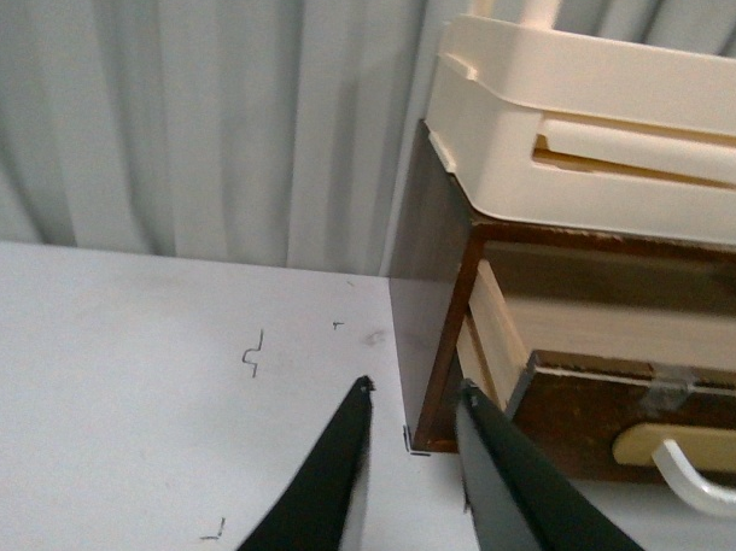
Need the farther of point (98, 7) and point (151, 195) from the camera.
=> point (151, 195)
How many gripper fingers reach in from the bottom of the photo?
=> Two gripper fingers reach in from the bottom.
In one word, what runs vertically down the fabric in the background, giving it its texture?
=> Folds
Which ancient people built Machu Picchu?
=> The Inca
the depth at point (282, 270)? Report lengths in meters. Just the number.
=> 0.614
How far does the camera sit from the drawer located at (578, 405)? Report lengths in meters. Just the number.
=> 0.198
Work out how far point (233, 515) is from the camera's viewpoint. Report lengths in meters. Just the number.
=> 0.327
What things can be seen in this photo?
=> There is a brown wooden cabinet with an open drawer, a cream plastic container on top of it, a white table, a grey curtain and dark gripper fingers.
